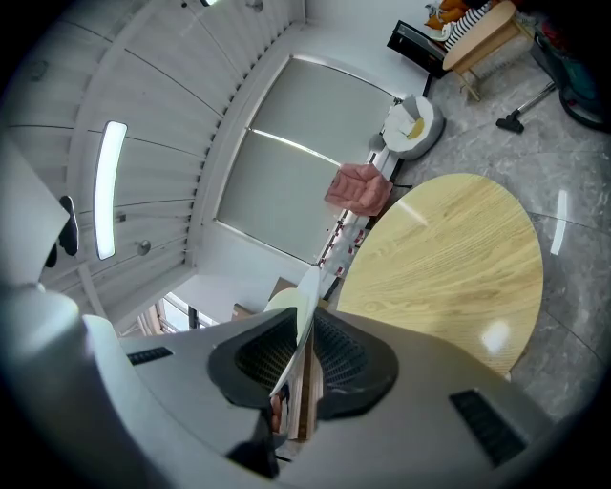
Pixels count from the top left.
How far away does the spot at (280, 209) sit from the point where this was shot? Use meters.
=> About 2.31 m
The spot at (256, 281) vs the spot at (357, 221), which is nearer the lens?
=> The spot at (357, 221)
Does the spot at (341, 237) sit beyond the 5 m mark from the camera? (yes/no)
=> No
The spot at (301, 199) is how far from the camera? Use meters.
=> About 2.24 m
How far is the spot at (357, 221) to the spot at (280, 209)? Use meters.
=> About 1.22 m
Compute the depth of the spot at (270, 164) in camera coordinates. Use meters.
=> About 2.15 m
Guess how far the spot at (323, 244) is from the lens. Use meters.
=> About 2.39 m
